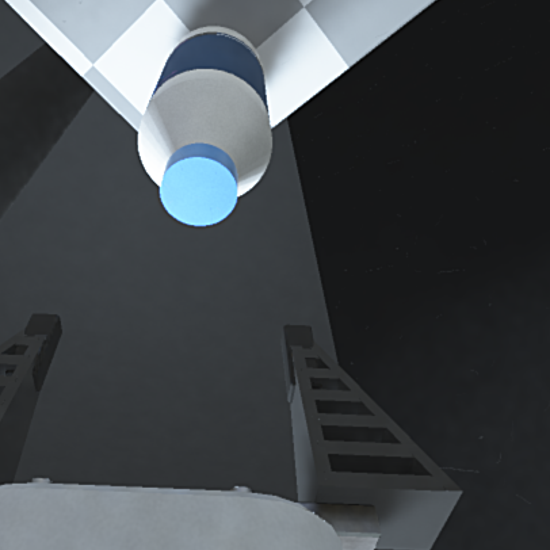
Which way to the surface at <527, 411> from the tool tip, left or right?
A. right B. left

A. right

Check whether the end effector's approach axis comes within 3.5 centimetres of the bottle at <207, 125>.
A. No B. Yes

B. Yes

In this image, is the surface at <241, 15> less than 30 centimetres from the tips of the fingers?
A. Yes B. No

A. Yes

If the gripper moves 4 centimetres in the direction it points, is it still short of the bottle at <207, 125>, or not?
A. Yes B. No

A. Yes

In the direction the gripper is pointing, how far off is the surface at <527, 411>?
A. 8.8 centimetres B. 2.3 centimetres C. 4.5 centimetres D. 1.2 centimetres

A. 8.8 centimetres

